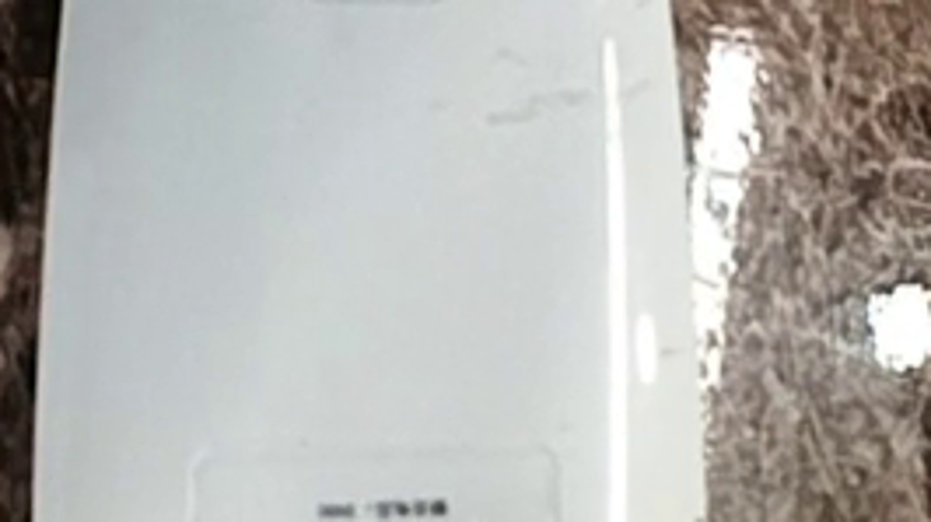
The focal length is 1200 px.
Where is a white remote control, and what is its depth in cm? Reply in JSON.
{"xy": [369, 313], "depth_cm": 9.4}
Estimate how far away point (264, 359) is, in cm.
9.3
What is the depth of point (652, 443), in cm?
9.2
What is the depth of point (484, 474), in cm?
9.0
